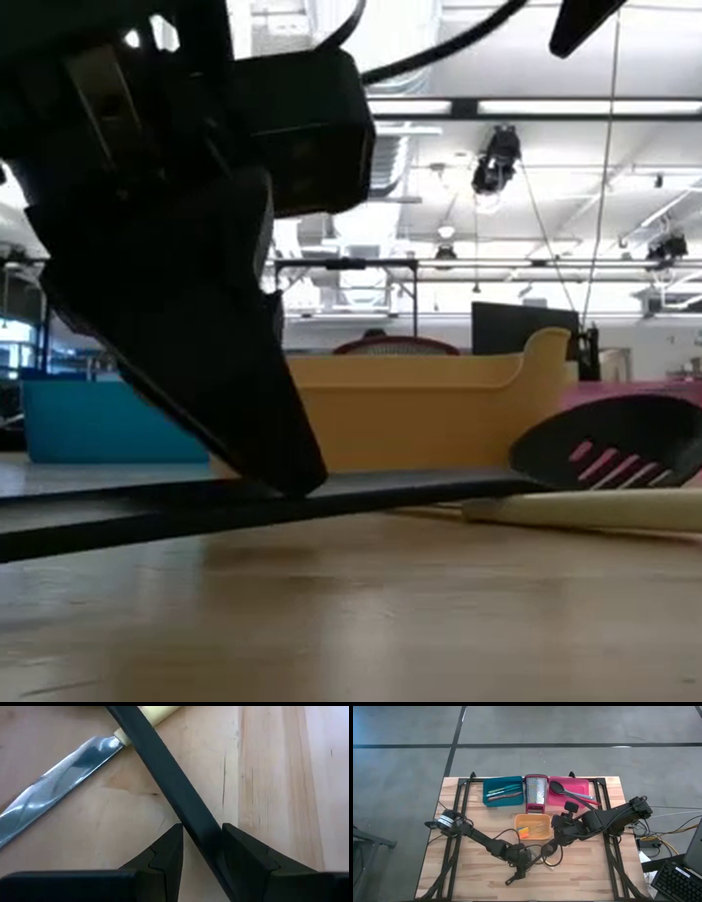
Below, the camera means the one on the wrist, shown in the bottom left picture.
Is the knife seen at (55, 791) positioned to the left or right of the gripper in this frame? Left.
